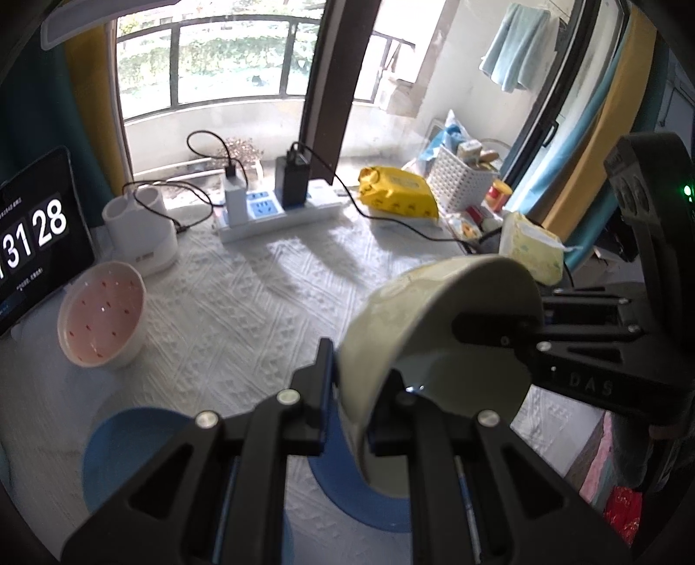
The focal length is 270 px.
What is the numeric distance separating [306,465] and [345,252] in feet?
0.88

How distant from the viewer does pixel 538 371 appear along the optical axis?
0.246ft

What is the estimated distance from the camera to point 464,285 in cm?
13.7

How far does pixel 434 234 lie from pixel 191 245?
1.245ft

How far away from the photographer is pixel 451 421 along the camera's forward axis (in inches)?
2.80

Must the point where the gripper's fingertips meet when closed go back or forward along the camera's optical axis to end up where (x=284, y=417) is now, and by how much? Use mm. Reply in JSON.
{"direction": "back", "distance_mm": 58}

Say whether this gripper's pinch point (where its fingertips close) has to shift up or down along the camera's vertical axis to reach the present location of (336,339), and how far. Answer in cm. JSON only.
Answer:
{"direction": "down", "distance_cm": 2.8}

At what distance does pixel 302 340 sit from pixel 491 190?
0.52 metres

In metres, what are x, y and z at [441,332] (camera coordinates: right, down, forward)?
(0.060, 0.032, 0.157)

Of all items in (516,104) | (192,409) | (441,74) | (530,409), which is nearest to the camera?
(192,409)

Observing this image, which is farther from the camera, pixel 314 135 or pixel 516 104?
pixel 516 104

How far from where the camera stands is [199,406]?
0.20 metres

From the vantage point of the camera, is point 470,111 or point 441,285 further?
point 470,111

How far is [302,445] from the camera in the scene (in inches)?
2.65

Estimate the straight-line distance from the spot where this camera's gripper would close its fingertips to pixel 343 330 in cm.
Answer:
16.2

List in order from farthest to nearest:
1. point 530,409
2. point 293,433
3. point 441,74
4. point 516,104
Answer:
1. point 441,74
2. point 516,104
3. point 530,409
4. point 293,433

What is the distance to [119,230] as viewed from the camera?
0.24m

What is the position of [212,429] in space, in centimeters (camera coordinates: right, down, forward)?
(-3.9, 4.3, 6.2)

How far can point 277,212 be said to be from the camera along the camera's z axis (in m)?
0.35

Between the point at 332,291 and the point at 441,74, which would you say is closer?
the point at 332,291

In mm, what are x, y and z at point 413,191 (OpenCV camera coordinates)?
(105, -139, 388)

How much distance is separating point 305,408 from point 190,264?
0.29 meters

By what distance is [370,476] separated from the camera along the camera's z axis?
9.3 cm

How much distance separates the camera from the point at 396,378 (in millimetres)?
93

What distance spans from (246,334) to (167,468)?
0.735 ft

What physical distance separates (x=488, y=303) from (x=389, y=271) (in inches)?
8.94

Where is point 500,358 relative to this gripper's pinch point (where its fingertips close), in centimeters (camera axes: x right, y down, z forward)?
(9.8, 1.4, 1.3)
